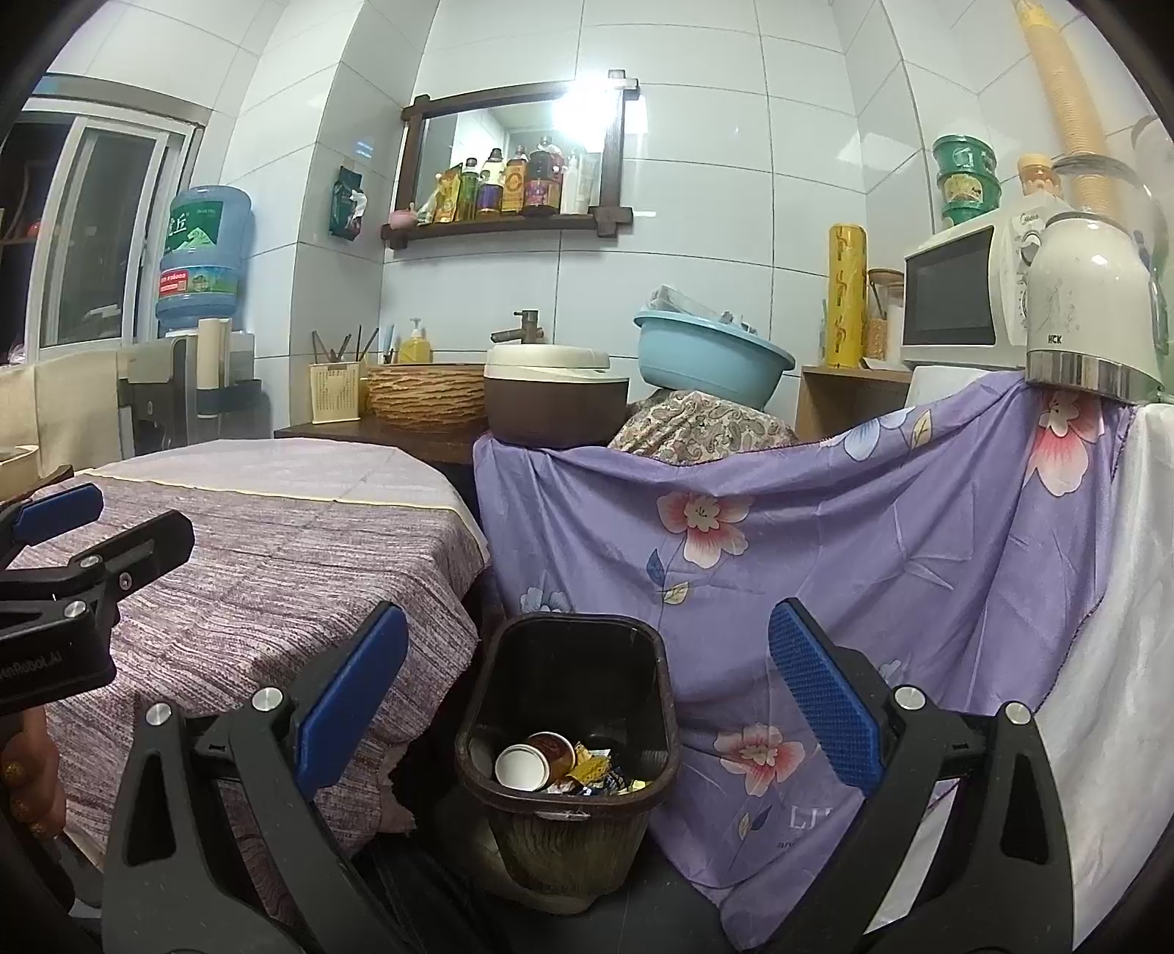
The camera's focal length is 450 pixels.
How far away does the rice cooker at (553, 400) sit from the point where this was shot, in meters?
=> 0.763
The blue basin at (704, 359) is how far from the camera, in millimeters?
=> 794
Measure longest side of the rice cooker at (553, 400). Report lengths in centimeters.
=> 27.3
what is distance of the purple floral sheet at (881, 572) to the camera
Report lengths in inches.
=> 15.6
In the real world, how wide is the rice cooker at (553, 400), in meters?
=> 0.183
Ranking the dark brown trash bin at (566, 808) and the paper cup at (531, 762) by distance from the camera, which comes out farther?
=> paper cup
